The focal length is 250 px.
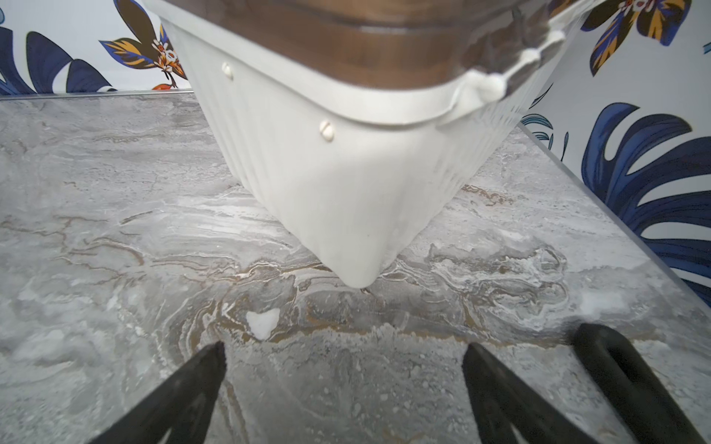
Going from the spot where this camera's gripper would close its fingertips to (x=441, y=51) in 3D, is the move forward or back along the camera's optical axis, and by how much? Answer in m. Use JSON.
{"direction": "back", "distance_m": 0.027}

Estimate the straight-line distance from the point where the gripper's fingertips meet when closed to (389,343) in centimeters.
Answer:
7.0

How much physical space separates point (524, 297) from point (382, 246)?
120 mm

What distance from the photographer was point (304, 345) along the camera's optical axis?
0.153 m

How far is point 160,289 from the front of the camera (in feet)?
0.564

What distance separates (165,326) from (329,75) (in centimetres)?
17.1

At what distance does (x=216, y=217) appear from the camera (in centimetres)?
21.3

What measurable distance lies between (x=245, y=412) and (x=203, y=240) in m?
0.120

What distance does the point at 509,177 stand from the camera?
0.863 feet

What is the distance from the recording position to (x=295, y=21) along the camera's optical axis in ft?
0.242

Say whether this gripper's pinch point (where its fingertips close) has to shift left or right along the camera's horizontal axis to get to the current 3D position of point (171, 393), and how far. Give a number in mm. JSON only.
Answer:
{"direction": "left", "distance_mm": 49}

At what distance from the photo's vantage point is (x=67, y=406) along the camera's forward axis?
0.130 metres

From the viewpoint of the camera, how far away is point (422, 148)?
95mm

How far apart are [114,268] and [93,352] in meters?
0.056

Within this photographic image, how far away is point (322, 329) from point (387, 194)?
100 millimetres

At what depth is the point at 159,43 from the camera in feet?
1.143

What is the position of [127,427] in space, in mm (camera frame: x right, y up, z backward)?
(-51, -47, -59)

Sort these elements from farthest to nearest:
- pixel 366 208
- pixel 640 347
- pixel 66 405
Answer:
pixel 640 347 > pixel 66 405 > pixel 366 208

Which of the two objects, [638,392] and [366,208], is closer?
[366,208]

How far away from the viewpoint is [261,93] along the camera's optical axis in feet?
0.356

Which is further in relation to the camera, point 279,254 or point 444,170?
point 279,254

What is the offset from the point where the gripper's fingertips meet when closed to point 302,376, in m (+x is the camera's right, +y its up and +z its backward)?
(-0.025, -0.035, -0.048)

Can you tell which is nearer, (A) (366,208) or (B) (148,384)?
(A) (366,208)

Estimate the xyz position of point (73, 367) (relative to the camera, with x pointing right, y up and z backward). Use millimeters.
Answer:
(-155, -80, -141)

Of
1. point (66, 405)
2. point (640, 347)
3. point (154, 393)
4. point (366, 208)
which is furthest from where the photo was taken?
point (640, 347)

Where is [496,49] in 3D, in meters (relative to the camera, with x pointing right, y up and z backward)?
(0.049, 0.050, -0.080)

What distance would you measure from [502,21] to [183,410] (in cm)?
14.8
